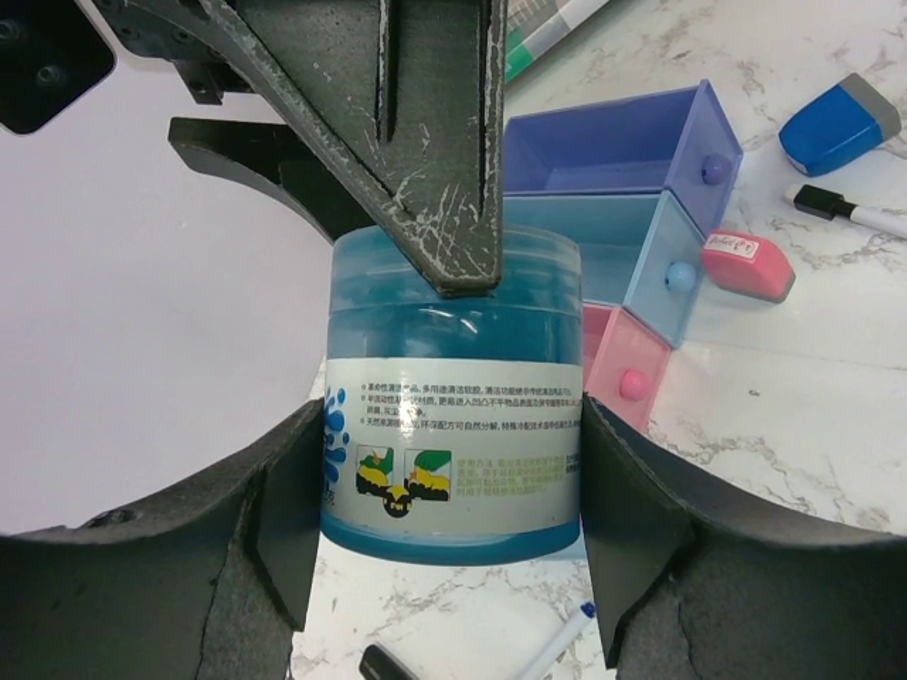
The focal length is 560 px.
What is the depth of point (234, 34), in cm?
10.5
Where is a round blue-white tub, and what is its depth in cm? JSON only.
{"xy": [454, 411], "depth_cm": 11.1}
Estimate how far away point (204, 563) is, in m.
0.071
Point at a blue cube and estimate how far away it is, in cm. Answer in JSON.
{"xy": [838, 125], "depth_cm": 32.7}
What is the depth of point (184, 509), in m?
0.078
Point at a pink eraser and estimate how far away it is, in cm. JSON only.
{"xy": [748, 267], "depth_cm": 30.9}
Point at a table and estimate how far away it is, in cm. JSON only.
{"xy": [792, 468], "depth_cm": 30.2}
